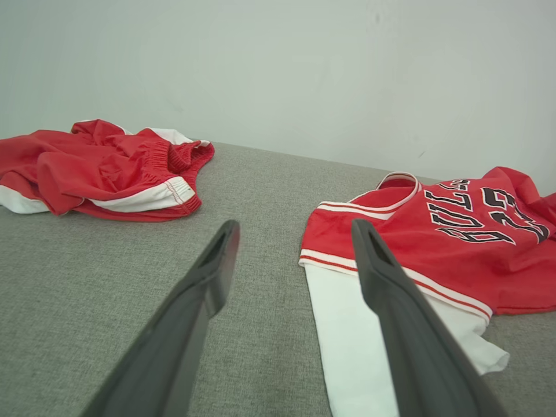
Operator: How far from the camera would you say pixel (132, 260) is, in cm? Round it. Number only.
Robot: 22
Operator: How far from the camera would you say the garment at (476, 243) is, in cm? Round it. Number only.
Robot: 24
Operator: How far from the camera would you say pixel (525, 191) is, in cm? Round it. Number only.
Robot: 37
